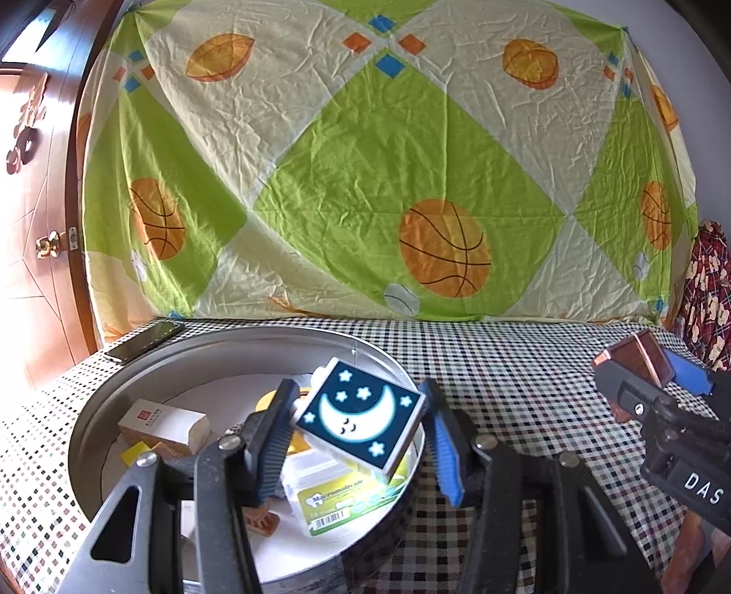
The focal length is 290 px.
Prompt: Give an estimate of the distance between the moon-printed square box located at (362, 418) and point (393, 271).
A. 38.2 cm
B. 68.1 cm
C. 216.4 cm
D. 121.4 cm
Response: A.

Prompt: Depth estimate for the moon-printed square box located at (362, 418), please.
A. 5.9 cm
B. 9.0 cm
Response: B.

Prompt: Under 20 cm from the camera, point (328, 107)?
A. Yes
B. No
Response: B.

